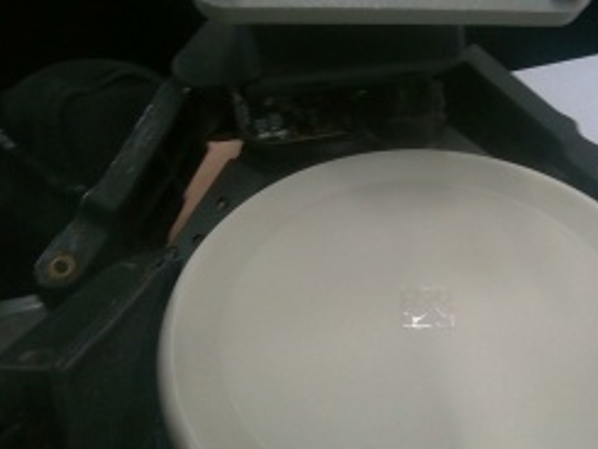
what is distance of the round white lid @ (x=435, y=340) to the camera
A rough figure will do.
3 inches

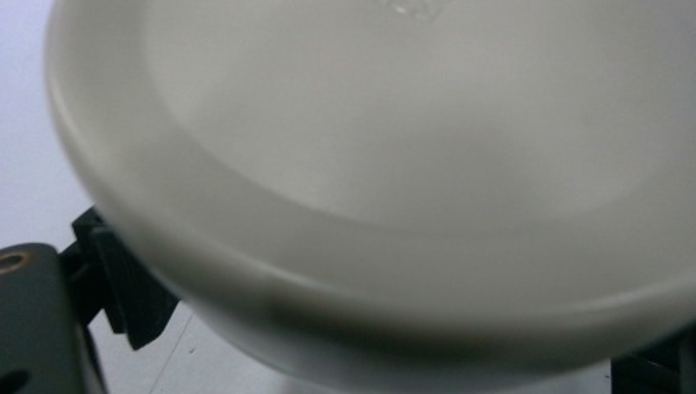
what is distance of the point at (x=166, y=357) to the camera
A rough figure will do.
7 inches

